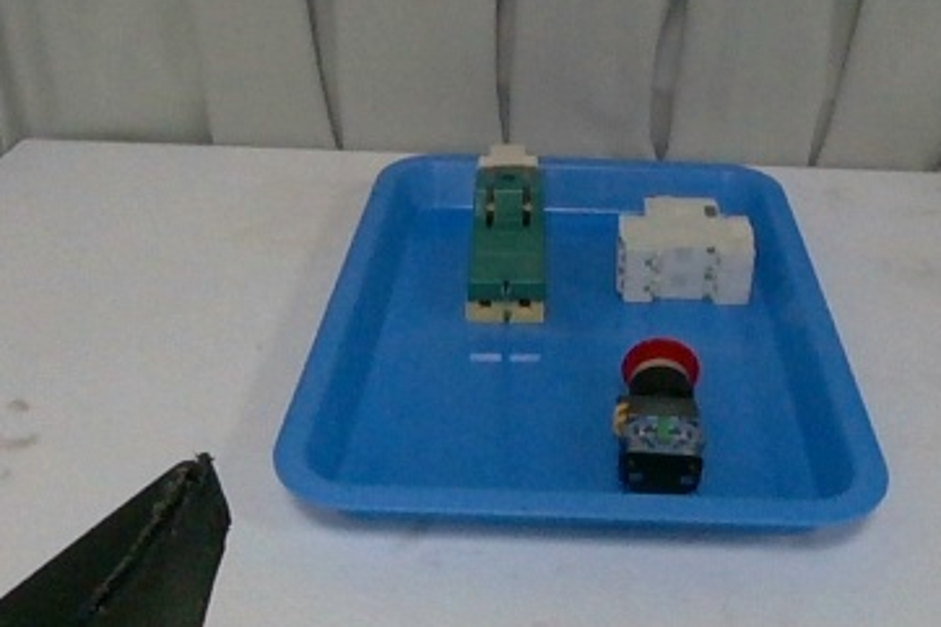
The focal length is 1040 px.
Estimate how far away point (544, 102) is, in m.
0.712
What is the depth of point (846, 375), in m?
0.491
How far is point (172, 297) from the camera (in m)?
0.595
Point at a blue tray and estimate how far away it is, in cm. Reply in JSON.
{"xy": [427, 412], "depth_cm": 51.2}
